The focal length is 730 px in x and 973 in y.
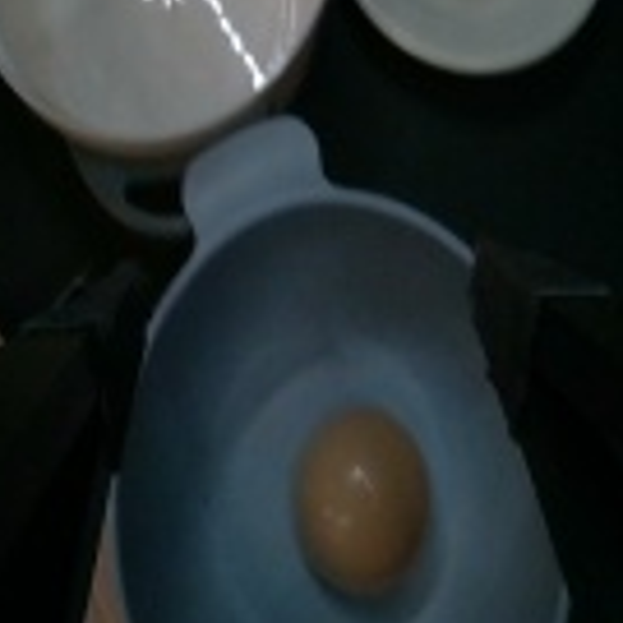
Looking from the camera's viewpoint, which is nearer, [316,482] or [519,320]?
[519,320]

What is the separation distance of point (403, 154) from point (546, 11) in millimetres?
64

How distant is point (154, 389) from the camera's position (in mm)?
198

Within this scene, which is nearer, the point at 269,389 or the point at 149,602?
the point at 149,602

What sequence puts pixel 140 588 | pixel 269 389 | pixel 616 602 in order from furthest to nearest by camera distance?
pixel 269 389 > pixel 140 588 > pixel 616 602

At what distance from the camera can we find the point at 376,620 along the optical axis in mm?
220

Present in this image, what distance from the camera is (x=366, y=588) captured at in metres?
0.207

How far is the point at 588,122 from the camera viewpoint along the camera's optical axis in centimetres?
25.7

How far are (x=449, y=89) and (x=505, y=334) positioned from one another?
0.140 meters

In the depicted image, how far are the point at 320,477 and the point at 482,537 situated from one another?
49 mm

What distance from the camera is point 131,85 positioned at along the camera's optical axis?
0.239m

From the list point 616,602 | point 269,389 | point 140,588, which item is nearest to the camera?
point 616,602

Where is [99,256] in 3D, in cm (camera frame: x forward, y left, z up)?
(23.9, 7.1, 1.4)

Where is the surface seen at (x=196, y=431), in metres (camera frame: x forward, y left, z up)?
(0.218, 0.034, -0.026)

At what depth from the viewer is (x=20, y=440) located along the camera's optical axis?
87 mm

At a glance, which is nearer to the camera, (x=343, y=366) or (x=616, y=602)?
(x=616, y=602)

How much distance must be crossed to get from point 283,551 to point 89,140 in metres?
0.107

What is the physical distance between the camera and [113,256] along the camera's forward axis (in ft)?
0.783

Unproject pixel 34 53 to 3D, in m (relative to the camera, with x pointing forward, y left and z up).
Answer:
(0.222, 0.088, 0.062)

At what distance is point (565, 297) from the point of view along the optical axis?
11.6cm

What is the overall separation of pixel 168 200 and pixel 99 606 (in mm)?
93

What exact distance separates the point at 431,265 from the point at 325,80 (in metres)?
0.078

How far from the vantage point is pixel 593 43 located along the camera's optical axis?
0.261 meters
